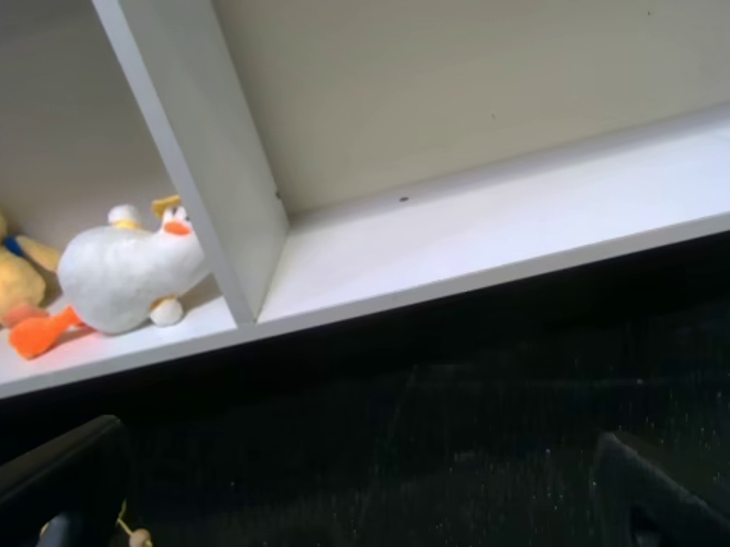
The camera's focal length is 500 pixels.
How far must you still advance to be level with the white divider at <165, 31>? Report lengths in cm. Tell me briefly.
Answer:
That'd be 25 cm.
What horizontal-and-vertical displacement aligns the gripper with the white divider at <165, 31>? Report lengths in cm. Tell me briefly.
Answer:
That's 12 cm left and 6 cm up.
